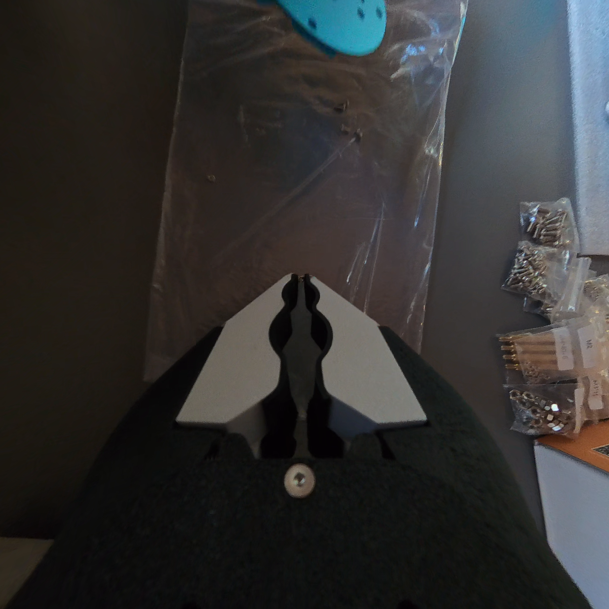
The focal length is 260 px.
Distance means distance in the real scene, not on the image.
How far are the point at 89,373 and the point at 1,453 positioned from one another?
0.06 m

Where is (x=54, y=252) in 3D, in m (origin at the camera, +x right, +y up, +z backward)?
(-0.143, 0.030, -0.147)

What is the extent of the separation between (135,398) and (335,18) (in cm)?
21.3

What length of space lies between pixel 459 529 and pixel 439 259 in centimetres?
16.7

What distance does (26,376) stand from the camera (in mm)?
143

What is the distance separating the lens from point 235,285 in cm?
16.0

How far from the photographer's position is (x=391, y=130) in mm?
176

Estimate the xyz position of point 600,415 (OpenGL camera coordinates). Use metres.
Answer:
(0.211, -0.079, -0.182)

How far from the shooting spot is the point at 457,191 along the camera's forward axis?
0.18 metres

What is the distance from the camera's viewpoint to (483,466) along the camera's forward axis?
5.5cm

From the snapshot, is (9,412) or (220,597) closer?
(220,597)

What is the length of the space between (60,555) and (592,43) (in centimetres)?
38.8

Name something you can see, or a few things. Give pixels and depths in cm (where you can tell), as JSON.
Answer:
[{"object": "clear plastic bag", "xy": [297, 198]}, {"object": "tiny screw", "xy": [301, 278]}, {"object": "grey table", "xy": [82, 165], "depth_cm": 15.0}]

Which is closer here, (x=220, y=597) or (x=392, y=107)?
(x=220, y=597)

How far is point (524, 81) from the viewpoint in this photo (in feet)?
0.63

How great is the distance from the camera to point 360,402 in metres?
0.07

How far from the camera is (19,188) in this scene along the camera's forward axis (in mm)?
145

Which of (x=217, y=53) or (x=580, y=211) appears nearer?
(x=217, y=53)
